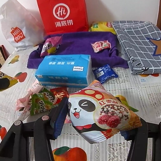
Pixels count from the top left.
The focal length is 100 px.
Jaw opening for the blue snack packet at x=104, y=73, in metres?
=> 0.057
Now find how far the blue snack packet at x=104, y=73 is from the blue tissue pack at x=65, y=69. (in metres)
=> 0.110
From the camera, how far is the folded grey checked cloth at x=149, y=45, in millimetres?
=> 359
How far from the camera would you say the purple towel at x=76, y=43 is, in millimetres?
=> 433
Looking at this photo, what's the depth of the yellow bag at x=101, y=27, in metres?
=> 0.454
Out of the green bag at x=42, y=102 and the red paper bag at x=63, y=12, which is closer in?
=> green bag
